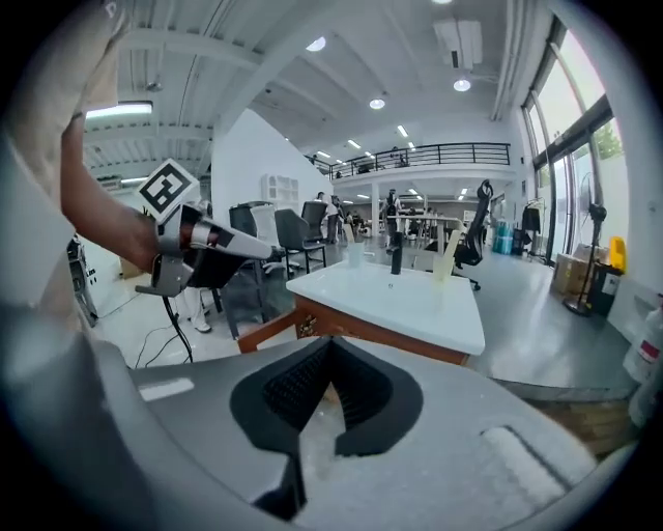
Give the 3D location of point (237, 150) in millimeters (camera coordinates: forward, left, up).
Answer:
(2595, 1941, 2325)

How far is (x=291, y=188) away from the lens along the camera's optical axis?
389.5 centimetres

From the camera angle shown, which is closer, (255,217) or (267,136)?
(255,217)

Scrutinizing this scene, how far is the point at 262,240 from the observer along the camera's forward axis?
1935mm

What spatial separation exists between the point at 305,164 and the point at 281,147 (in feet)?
2.970

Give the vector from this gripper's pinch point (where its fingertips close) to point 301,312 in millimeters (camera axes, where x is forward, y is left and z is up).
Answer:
(482, 104, -145)

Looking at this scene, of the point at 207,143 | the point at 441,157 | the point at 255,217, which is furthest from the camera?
the point at 441,157

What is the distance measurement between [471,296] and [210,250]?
647 mm

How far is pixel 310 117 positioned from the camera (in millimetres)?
5284

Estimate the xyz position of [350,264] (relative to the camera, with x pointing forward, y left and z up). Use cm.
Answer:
(74.4, -9.7, -1.5)

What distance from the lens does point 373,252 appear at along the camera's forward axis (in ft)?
11.105

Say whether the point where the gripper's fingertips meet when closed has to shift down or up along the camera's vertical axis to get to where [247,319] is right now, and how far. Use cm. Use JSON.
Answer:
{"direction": "down", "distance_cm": 57.9}

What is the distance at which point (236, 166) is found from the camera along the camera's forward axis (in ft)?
8.768

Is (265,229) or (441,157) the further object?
(441,157)

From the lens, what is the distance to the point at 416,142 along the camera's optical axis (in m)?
5.253

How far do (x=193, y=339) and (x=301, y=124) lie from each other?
27.254 feet

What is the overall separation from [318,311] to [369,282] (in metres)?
0.215

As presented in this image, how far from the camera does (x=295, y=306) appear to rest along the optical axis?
0.609 meters

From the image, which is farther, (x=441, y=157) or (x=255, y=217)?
(x=441, y=157)

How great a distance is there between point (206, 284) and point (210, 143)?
3.660m

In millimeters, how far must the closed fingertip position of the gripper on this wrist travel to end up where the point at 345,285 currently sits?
448

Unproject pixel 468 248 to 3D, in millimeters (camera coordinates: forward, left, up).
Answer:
(1253, -1369, 133)

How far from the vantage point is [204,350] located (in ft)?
3.486

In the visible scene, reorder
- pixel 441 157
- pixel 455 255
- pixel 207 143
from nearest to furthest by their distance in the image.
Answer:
pixel 455 255 < pixel 207 143 < pixel 441 157

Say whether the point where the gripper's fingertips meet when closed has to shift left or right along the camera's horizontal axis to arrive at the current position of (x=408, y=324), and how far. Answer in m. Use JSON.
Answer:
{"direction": "right", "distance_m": 0.182}

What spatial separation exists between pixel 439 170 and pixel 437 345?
6.247 metres

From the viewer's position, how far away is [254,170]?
304.2 cm
